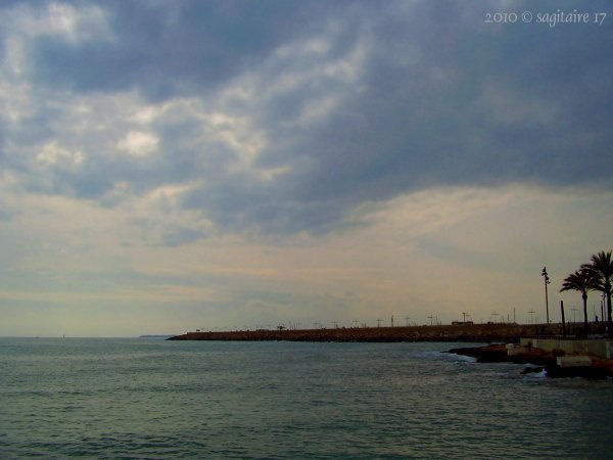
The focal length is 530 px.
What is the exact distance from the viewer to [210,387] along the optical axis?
142 ft

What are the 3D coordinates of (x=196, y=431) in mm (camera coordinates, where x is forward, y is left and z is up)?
(24734, 5102, -9373)

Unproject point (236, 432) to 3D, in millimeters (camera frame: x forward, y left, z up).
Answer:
(24266, 3189, -9242)

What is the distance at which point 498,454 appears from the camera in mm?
19109

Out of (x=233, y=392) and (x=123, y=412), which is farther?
(x=233, y=392)

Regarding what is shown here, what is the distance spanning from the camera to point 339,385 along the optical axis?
42.1m

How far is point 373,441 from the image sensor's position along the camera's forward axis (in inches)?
859

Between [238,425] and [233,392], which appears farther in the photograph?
[233,392]

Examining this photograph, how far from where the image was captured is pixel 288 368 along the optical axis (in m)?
61.9

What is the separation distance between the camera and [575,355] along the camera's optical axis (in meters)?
43.5

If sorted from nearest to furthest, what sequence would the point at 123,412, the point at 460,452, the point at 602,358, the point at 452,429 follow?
the point at 460,452
the point at 452,429
the point at 123,412
the point at 602,358

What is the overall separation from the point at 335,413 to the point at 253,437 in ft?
21.9

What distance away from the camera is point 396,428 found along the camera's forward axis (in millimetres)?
24188

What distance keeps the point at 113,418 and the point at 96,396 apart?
37.3 feet

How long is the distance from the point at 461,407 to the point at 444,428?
6.36 meters

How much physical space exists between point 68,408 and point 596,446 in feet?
95.3

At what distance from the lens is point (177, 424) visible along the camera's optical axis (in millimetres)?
26688

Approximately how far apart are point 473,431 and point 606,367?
23.7 meters

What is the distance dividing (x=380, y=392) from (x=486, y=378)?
1172cm

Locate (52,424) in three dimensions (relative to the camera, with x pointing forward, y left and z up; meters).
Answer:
(27.47, 13.10, -10.04)

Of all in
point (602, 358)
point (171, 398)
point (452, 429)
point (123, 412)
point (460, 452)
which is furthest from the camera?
point (602, 358)

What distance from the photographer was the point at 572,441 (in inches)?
819

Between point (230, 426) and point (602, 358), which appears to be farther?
point (602, 358)
